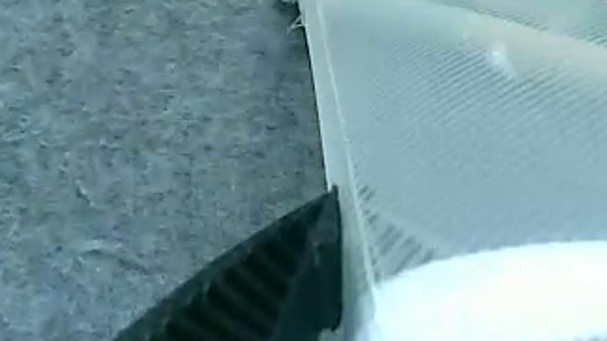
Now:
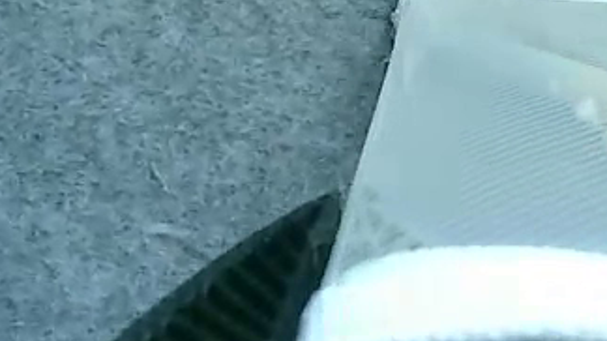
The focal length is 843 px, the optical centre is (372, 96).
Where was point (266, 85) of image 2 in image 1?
[183, 88]
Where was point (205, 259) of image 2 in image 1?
[141, 269]
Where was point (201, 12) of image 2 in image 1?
[110, 24]
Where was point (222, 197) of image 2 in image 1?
[150, 206]
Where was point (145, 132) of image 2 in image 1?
[67, 151]
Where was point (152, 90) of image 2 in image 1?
[70, 108]
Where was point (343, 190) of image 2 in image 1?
[276, 186]
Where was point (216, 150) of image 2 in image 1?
[139, 160]
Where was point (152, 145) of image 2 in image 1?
[75, 163]
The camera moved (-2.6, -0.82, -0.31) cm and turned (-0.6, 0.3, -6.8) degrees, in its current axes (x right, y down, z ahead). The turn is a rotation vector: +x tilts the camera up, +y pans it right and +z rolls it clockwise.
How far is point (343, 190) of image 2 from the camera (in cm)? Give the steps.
Match in image 1: (276, 186)
Lens distortion: small
Without the rotation = (276, 186) rotated by (0.6, -0.3, 6.8) degrees = (262, 165)
Parallax in x = 262 - 343 = -81 px
Pixels from centre = 262 - 372 = -110 px
Depth = (focal length · move right - pixels from centre · move ahead) / parallax = (843 · (-2.6) - (-110) · (-0.31)) / (-81) = (-2191.8 - 34.1) / (-81) = -2225.9 / (-81) = 27.5 cm
